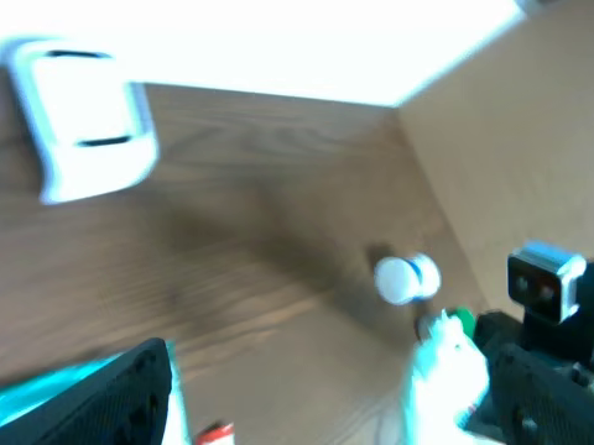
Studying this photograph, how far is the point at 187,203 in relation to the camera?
0.496 m

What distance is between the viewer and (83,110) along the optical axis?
37.2cm

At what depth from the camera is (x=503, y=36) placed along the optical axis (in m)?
0.823

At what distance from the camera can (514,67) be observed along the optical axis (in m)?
0.820

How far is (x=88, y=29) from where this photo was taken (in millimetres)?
416

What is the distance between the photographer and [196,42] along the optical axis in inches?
19.64

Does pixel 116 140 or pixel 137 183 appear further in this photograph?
pixel 137 183

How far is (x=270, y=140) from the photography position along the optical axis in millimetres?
648

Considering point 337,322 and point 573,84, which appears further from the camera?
point 573,84

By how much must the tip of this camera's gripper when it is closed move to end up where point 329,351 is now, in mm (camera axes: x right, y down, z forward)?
(37, 144, 456)

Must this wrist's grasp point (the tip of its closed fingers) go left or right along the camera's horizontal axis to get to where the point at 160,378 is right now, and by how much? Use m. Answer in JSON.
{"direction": "left", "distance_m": 0.039}

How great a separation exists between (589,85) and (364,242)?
0.548 metres

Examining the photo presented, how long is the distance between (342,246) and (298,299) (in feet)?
0.482

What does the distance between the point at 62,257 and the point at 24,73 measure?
0.159m

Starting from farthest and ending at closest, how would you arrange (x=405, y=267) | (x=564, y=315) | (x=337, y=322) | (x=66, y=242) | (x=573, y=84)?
1. (x=573, y=84)
2. (x=405, y=267)
3. (x=337, y=322)
4. (x=66, y=242)
5. (x=564, y=315)

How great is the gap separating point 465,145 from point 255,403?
0.757 m

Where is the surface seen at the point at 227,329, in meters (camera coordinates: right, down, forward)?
(-0.077, 0.120, 0.462)

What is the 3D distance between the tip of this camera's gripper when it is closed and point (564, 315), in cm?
22.3

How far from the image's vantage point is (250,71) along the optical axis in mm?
607

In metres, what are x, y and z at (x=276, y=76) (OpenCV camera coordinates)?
(-0.032, -0.236, 0.652)

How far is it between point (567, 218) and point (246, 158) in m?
0.680

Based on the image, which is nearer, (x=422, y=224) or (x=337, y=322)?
(x=337, y=322)

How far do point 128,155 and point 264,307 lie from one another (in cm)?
23.4

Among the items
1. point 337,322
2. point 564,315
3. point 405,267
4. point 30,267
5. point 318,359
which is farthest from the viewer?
point 405,267

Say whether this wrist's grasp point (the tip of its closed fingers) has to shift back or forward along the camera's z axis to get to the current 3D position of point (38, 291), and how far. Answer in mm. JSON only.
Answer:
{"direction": "forward", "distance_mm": 266}

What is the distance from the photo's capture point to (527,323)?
0.891ft

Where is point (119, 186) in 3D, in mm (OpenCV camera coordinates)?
(-183, -38, 436)
